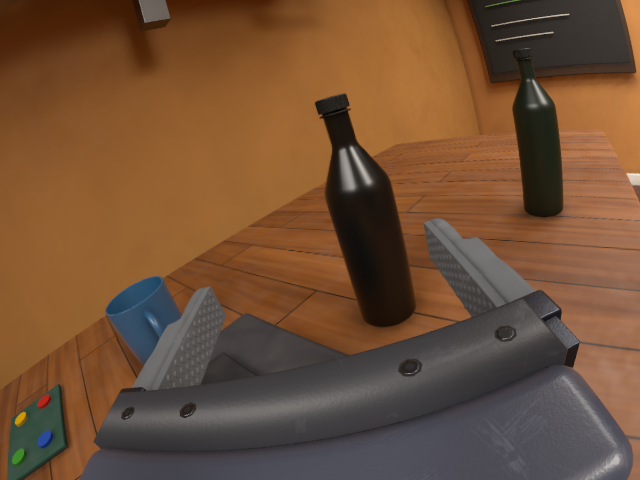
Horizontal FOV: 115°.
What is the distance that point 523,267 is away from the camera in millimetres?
336

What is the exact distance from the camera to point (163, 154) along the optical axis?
2.866ft

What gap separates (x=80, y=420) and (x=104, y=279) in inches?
22.49

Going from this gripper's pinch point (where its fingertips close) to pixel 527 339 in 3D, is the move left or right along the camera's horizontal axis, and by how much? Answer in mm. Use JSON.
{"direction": "right", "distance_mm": 41}

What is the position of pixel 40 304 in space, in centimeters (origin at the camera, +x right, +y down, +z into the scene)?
(-76.8, 17.7, 62.5)

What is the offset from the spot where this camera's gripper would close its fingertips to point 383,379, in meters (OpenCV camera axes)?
(0.013, 0.011, -0.099)

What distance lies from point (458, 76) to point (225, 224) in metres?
2.654

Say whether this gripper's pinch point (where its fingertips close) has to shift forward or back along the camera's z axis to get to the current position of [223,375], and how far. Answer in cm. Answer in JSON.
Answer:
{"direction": "forward", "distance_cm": 8.7}

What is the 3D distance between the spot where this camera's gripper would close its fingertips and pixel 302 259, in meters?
0.407

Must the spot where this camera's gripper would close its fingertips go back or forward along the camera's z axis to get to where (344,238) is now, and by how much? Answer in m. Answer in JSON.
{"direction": "forward", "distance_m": 0.145}

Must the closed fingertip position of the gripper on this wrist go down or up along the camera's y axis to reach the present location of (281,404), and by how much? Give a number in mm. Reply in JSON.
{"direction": "down", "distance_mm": 17}

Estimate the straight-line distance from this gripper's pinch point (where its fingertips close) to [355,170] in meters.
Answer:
0.145

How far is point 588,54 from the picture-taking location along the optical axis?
5.636 ft

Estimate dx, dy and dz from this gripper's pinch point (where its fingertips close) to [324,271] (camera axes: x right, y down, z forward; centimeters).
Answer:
(0.8, 3.3, 34.0)

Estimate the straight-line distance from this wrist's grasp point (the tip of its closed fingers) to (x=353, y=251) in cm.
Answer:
14.9

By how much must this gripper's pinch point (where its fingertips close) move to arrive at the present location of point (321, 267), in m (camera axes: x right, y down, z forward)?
(0.003, 0.028, 0.356)

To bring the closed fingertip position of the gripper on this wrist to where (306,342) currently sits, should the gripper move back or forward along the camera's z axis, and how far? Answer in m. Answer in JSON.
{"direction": "forward", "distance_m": 0.111}

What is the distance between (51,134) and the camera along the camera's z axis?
2.032 ft

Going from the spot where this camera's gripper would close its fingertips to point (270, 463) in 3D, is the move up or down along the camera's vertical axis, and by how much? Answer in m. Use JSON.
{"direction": "down", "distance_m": 0.022}

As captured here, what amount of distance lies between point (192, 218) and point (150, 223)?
0.143 m
